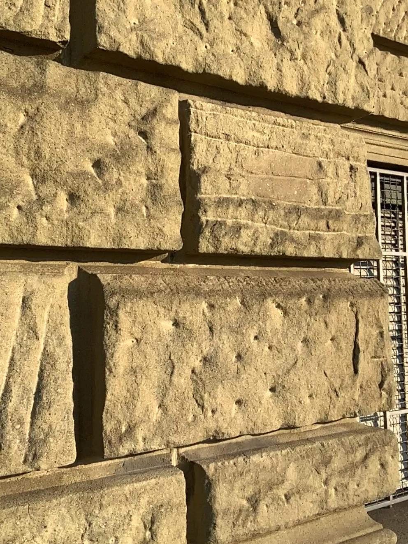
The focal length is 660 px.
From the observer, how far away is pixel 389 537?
2.21 metres

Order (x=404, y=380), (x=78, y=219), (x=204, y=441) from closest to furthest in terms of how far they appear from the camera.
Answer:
(x=78, y=219), (x=204, y=441), (x=404, y=380)

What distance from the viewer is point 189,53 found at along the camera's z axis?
182 centimetres

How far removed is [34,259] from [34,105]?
0.36 m

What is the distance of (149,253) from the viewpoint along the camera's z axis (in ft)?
5.69

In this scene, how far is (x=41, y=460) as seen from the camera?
58.7 inches

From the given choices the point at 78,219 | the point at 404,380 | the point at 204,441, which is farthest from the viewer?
the point at 404,380

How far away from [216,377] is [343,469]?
1.85 feet

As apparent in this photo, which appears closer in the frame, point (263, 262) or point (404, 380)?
point (263, 262)

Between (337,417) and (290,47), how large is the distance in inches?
46.1

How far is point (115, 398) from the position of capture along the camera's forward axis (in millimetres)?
1600

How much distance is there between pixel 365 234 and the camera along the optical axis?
219 centimetres

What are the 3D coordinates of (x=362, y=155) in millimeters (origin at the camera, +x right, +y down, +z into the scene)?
(564, -418, 2327)

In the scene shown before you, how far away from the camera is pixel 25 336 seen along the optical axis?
1.50 m

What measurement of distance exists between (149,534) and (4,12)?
1.30 m

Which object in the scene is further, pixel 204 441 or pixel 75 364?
pixel 204 441

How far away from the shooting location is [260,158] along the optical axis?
1.97 metres

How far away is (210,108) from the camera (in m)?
1.89

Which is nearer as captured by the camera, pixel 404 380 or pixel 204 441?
pixel 204 441

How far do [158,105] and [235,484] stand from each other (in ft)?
3.42

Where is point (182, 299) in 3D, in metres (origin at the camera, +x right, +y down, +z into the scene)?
(-0.06, 0.07, 1.73)

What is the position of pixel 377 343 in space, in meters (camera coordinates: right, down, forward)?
(0.57, 0.23, 2.17)

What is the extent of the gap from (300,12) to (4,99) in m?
1.06
